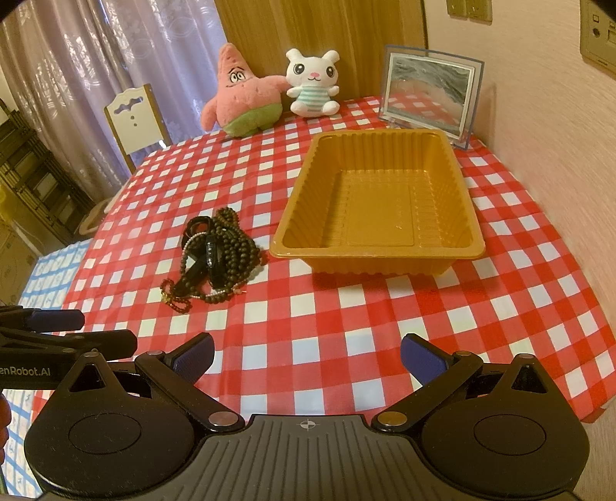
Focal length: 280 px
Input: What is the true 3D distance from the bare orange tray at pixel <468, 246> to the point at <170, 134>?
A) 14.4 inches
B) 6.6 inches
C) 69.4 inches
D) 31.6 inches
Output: C
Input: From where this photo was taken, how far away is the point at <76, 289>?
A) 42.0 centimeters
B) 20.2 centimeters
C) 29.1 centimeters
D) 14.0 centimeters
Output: A
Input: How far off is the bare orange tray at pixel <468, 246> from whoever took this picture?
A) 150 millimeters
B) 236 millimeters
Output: B
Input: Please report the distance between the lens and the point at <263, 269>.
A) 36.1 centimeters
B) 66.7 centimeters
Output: A
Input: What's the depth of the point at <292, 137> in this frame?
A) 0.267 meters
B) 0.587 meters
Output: B
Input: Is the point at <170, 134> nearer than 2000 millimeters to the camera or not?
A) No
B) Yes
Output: B
